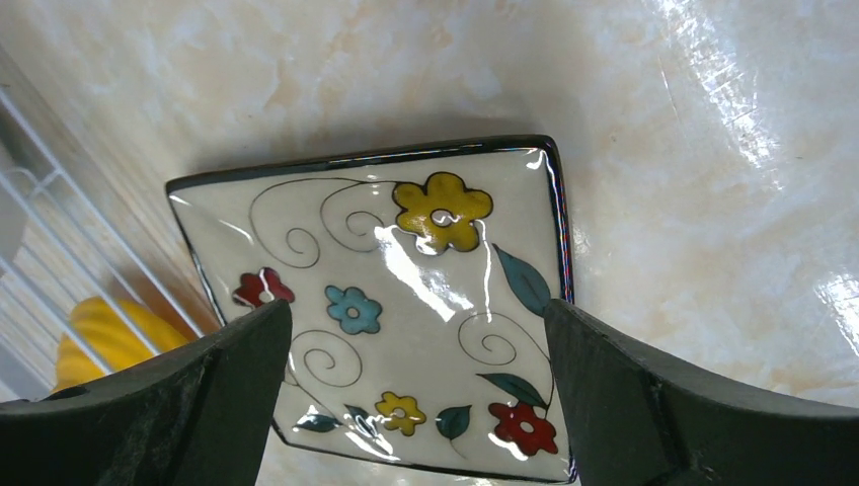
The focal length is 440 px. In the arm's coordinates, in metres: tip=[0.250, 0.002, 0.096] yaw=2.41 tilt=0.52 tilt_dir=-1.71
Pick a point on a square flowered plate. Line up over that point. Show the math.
Square flowered plate: at (406, 240)
Where the gripper would land: (465, 229)
Gap right in the picture ≈ -0.030 m
Gap up in the picture ≈ -0.010 m
Picture right, in the arm's axes = (cos(yaw), sin(yaw)) = (cos(2.41), sin(2.41)) = (-0.744, 0.668)
Picture up, in the arm's axes = (-sin(yaw), cos(yaw)) = (-0.668, -0.744)
Move = gap right × picture right + gap up × picture up = -0.030 × (-0.744, 0.668) + (-0.010) × (-0.668, -0.744) = (0.029, -0.013) m
Goal = tip + move = (0.250, 0.002) + (0.029, -0.013) = (0.279, -0.011) m
Distance to move = √(0.029² + (-0.013)²) = 0.032 m
Lined up to begin with (within 0.02 m)? 0.032 ≥ 0.02, so no
